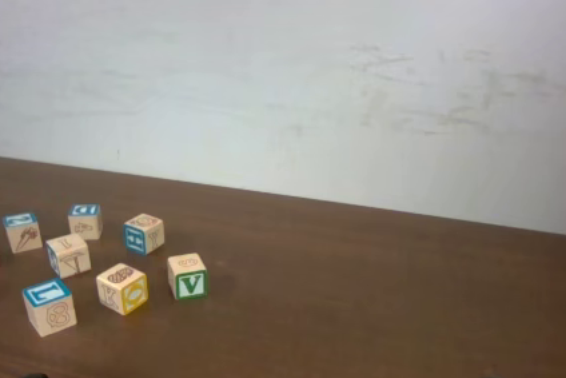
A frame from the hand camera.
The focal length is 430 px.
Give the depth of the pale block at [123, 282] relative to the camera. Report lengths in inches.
14.6 inches.
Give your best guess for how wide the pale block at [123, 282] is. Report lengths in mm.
46 millimetres.
